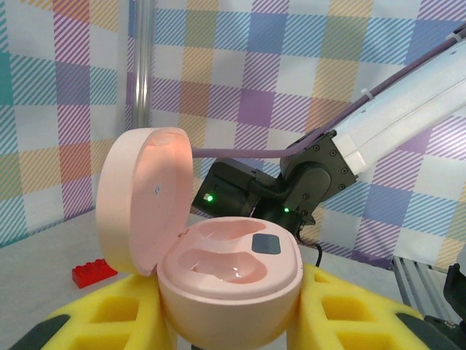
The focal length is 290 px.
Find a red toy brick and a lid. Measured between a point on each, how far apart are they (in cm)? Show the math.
Red toy brick: pixel (89, 273), depth ≈ 45.7 cm
Lid: pixel (144, 189), depth ≈ 7.5 cm
Gap across the image ≈ 25.4 cm
Depth gap = 45.7 - 7.5 = 38.2 cm
Total distance = sqrt(gap across the image^2 + depth gap^2) = sqrt(25.4^2 + 38.2^2) = 45.9 cm
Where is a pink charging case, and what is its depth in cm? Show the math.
Position in the image: (228, 273)
Edges: (105, 160), (283, 330)
Apparent size = sqrt((283 - 105)^2 + (330 - 160)^2) = 246 px
True size ≈ 5.8 cm
Distance from the camera = focal length * true size / apparent size = 290 * 5.8 / 246 = 6.8 cm
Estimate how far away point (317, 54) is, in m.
0.656
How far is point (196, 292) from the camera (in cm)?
6.3
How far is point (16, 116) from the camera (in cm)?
52.7
